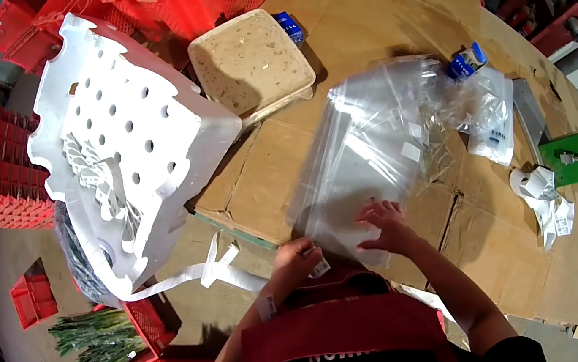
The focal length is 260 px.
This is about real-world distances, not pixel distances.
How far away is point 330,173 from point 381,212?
142 millimetres

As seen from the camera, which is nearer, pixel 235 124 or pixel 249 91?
pixel 235 124

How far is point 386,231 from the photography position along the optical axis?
46.0cm

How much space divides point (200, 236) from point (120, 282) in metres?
1.010

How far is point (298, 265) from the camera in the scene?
406 mm

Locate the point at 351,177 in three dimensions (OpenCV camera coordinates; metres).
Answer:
(0.138, -0.008, 0.564)

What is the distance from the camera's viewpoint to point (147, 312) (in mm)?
1234

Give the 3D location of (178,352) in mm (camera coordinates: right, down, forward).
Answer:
(-771, 1079, 1313)

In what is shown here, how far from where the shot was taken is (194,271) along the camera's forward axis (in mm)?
691

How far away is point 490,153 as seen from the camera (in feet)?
1.686

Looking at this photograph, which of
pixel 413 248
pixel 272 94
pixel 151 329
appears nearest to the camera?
pixel 413 248

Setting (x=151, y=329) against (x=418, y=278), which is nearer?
(x=418, y=278)

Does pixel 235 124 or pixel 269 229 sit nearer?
pixel 235 124

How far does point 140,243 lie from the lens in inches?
15.91

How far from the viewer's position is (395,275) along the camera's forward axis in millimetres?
519

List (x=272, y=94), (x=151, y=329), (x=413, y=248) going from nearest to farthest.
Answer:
(x=413, y=248) → (x=272, y=94) → (x=151, y=329)

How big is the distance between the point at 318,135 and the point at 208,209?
29.7 centimetres

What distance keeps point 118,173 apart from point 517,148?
44.63 inches

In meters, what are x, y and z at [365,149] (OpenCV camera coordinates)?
(0.173, -0.073, 0.574)

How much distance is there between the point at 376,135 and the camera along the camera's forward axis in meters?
0.563

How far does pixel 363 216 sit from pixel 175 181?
0.364 m

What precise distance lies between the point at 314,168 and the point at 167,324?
1402 mm

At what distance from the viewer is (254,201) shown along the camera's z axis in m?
0.563
